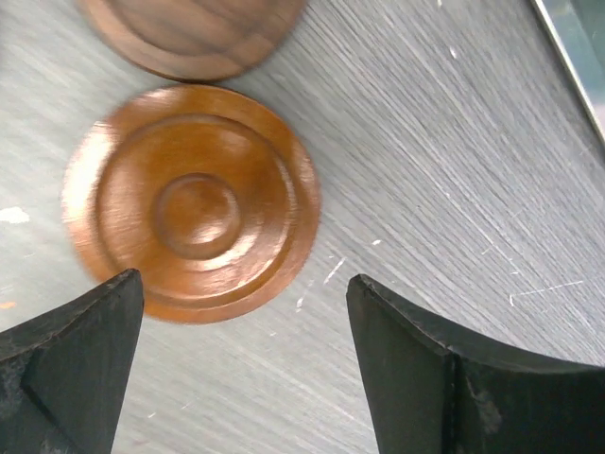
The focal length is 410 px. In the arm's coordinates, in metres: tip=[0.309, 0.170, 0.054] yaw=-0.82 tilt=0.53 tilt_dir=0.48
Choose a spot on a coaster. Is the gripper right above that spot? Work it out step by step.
Coaster: pixel (191, 196)
Where the gripper would land: (231, 239)
Error right in the picture ≈ -0.018 m
Error up in the picture ≈ 0.021 m
Picture right, in the arm's axes = (cos(yaw), sin(yaw)) = (cos(-0.82), sin(-0.82)) = (0.682, -0.731)
Picture up, in the arm's axes = (-sin(yaw), cos(yaw)) = (0.731, 0.682)
Move = error right × picture right + error up × picture up = -0.018 × (0.682, -0.731) + 0.021 × (0.731, 0.682) = (0.003, 0.027) m
Goal = tip + move = (0.309, 0.170) + (0.003, 0.027) = (0.312, 0.197) m
Length of the move = √(0.003² + 0.027²) = 0.027 m
Lined up (within 0.02 m)? 0.027 ≥ 0.02, so no
